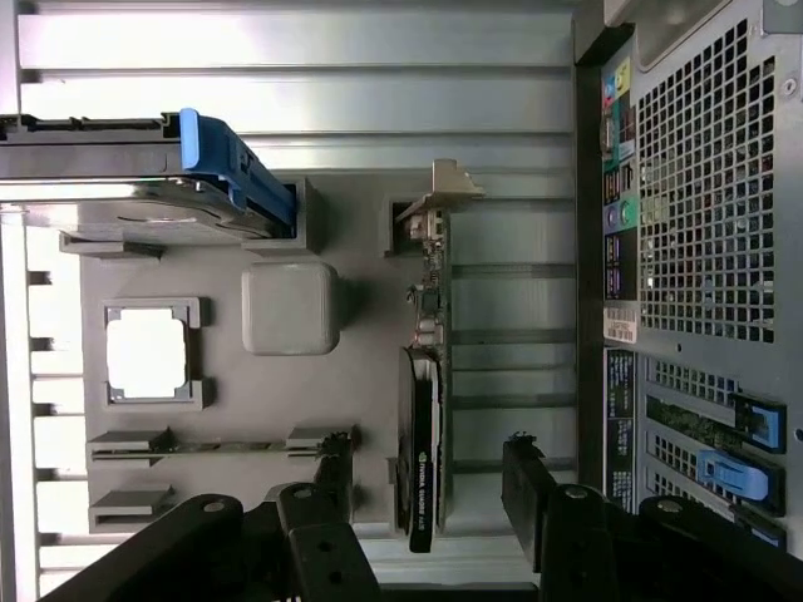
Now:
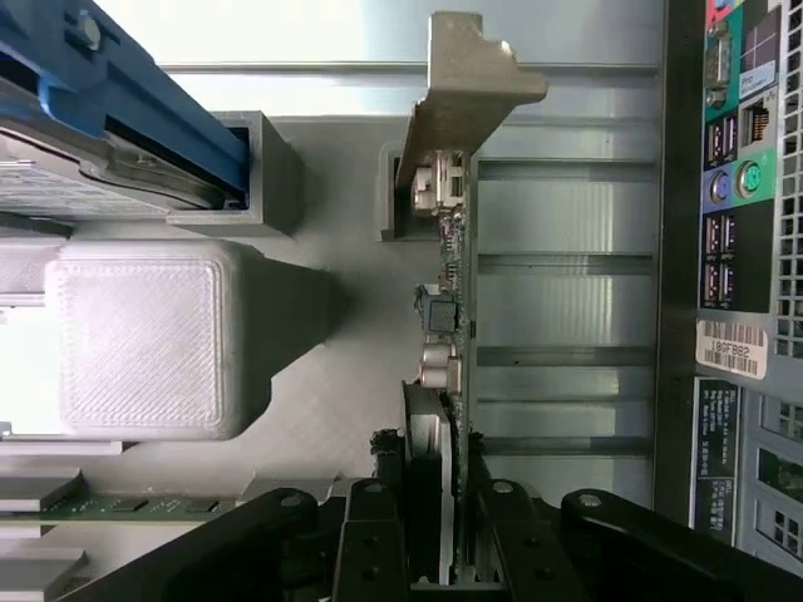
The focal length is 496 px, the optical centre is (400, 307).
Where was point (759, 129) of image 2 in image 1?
[630, 181]
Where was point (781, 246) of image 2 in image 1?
[640, 257]
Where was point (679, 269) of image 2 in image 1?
[590, 272]
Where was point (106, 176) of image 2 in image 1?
[226, 223]
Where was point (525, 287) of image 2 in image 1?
[485, 288]
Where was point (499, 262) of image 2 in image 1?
[467, 270]
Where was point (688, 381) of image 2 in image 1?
[599, 351]
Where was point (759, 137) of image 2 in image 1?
[629, 186]
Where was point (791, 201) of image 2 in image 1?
[644, 228]
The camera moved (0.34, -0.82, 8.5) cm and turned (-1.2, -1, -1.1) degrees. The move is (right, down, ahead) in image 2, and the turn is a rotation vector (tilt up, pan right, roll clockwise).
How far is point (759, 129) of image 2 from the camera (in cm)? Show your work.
Match in image 1: (630, 181)
Lens distortion: small
With the camera's turn undone = (630, 181) rotated by (1.2, 1, 1.1) degrees = (644, 173)
Shift in x = 644 - 759 = -115 px
Pixels from centre = 644 - 400 = 244 px
Depth = (focal length * move right - pixels from centre * move ahead) / shift = (496 * 0.34 - 244 * 8.5) / (-115) = (168.64 - 2074) / (-115) = -1905.36 / (-115) = 16.6 cm
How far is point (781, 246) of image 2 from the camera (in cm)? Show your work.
Match in image 1: (640, 257)
Lens distortion: small
With the camera's turn undone = (640, 257) rotated by (1.2, 1, 1.1) degrees = (652, 251)
Shift in x = 652 - 781 = -129 px
Pixels from centre = 652 - 400 = 252 px
Depth = (focal length * move right - pixels from centre * move ahead) / shift = (496 * 0.34 - 252 * 8.5) / (-129) = (168.64 - 2142) / (-129) = -1973.36 / (-129) = 15.3 cm
